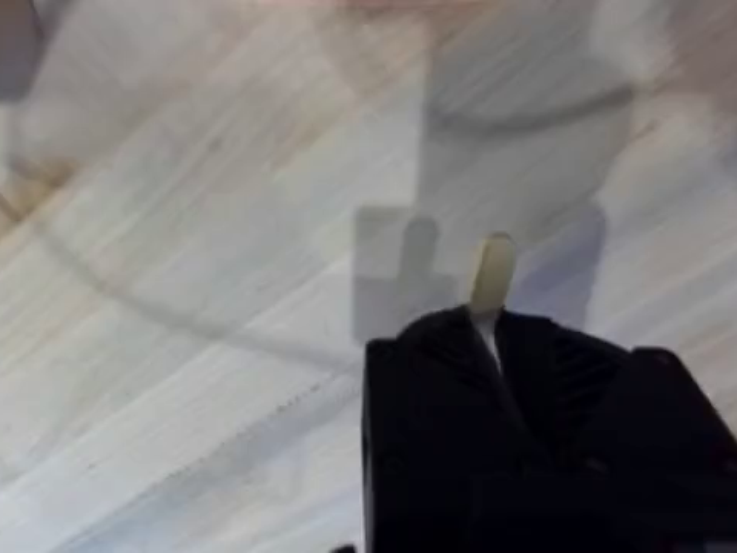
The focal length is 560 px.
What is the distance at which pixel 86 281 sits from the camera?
0.244 m

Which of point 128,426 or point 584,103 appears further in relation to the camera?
point 128,426

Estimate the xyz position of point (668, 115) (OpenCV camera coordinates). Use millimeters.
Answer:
(117, -63, 222)

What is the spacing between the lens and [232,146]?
0.222m

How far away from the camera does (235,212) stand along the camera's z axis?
0.233m

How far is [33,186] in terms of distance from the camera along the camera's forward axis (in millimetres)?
226

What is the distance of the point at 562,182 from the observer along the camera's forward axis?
0.760 feet

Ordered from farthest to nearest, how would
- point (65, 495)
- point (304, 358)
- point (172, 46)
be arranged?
point (65, 495) → point (304, 358) → point (172, 46)

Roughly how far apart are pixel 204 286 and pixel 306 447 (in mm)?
100

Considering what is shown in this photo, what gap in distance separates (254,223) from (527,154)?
0.115 metres

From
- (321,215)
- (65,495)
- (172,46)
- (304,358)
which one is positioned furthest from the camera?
(65,495)

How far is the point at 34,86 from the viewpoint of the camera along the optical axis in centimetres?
21.0

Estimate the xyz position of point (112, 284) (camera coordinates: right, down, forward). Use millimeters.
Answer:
(-113, 4, 245)

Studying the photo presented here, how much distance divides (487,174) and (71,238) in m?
0.177

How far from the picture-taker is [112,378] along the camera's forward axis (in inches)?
10.43

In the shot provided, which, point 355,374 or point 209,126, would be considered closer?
point 209,126

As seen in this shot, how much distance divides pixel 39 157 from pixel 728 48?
0.881 ft

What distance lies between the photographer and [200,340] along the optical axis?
0.846 ft

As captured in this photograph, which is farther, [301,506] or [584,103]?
[301,506]

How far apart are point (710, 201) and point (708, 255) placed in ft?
0.082

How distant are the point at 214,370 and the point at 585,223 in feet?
0.593

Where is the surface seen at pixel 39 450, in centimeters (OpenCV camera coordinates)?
(-16.9, 8.9, 28.1)

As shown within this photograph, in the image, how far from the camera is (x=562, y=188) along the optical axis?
23.3 cm
